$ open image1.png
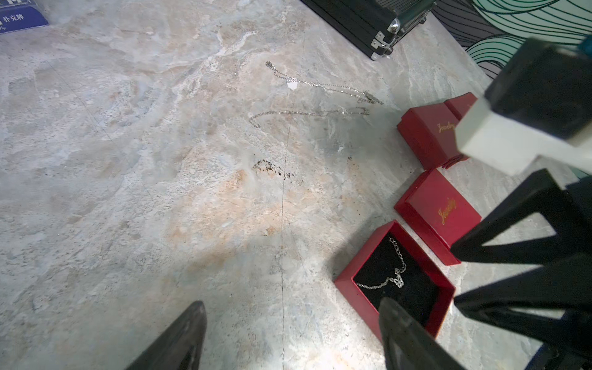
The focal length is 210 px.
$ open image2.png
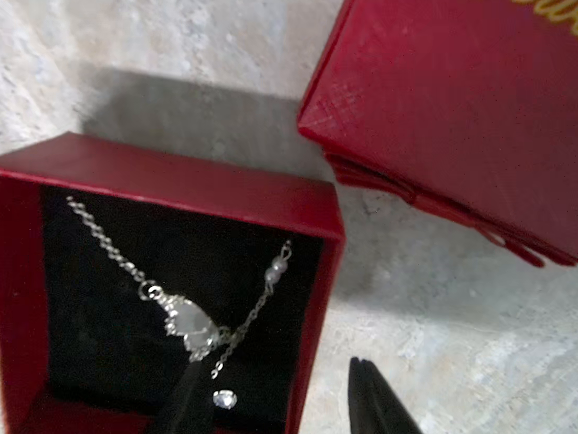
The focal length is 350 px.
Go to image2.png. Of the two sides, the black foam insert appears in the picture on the left.
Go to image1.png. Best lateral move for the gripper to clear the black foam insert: left.
